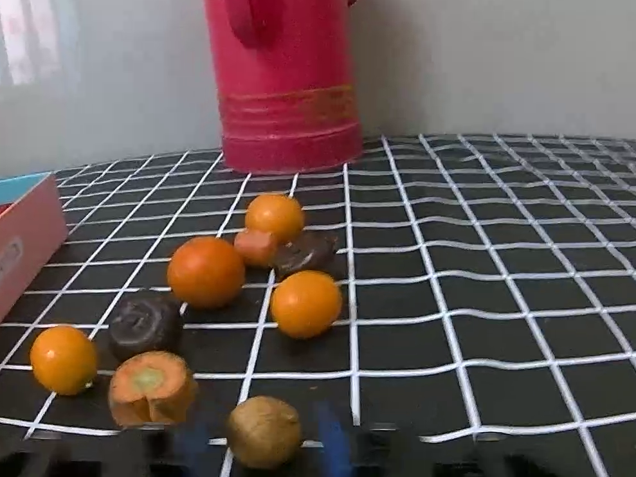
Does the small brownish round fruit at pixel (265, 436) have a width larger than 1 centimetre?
Yes
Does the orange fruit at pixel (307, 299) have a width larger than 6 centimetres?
No
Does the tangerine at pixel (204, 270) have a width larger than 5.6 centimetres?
No
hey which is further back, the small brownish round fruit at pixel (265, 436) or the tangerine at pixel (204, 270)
The tangerine
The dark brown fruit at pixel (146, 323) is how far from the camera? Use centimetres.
21.5 centimetres
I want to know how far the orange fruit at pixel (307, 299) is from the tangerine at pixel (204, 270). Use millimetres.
58 millimetres
